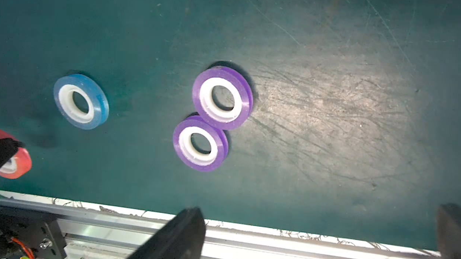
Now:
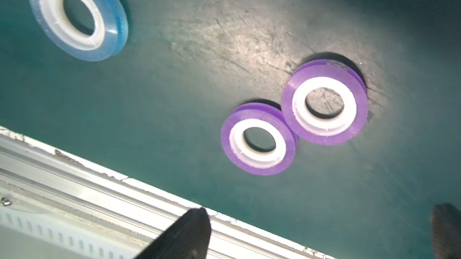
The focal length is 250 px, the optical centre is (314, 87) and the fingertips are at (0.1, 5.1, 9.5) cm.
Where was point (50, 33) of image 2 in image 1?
[69, 119]
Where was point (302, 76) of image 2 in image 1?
[198, 85]
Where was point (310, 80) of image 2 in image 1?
[204, 85]
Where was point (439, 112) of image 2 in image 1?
[296, 71]
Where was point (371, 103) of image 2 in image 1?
[252, 85]
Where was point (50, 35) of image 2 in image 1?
[70, 120]
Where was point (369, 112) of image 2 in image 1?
[253, 92]
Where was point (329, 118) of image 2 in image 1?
[232, 107]
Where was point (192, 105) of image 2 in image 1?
[157, 136]
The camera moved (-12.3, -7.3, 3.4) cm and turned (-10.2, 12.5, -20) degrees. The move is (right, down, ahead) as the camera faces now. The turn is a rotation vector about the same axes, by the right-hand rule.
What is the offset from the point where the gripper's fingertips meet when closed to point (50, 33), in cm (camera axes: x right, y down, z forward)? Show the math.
Same point in image 1: (69, 119)
Lens distortion: small
Corrected for the turn = (69, 119) rotated by (10.2, -12.5, 20) degrees = (-65, -49)
Parallax in x = -65 - 50 = -115 px
Pixels from centre = -65 - 314 = -379 px
Depth = (focal length * move right - pixels from centre * move ahead) / parallax = (250 * (-12.3) - (-379) * 3.4) / (-115) = (-3075 - (-1288.6)) / (-115) = -1786.4 / (-115) = 15.5 cm
Right of the camera: about -16.4 cm
Down from the camera: about -3.1 cm
From the fingertips = (right, down, depth) - fingertips = (-16.4, -3.1, 15.5) - (0.1, 5.1, 9.5) = (-16.5, -8.2, 6.0) cm
If I closed now, would that point be between the fingertips? no
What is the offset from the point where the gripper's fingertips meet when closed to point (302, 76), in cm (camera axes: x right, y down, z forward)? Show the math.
Same point in image 1: (198, 85)
Lens distortion: small
Corrected for the turn = (198, 85) rotated by (10.2, -12.5, 20) degrees = (136, -21)
Parallax in x = 136 - 302 = -166 px
Pixels from centre = 136 - 314 = -178 px
Depth = (focal length * move right - pixels from centre * move ahead) / parallax = (250 * (-12.3) - (-178) * 3.4) / (-166) = (-3075 - (-605.2)) / (-166) = -2469.8 / (-166) = 14.9 cm
Right of the camera = (x - centre x) * depth / focal length = (302 - 314) * 14.9 / 250 = -0.7 cm
Down from the camera = (y - centre y) * depth / focal length = (76 - 87) * 14.9 / 250 = -0.7 cm
From the fingertips = (right, down, depth) - fingertips = (-0.7, -0.7, 14.9) - (0.1, 5.1, 9.5) = (-0.8, -5.8, 5.4) cm
If I closed now, would that point be between the fingertips? no
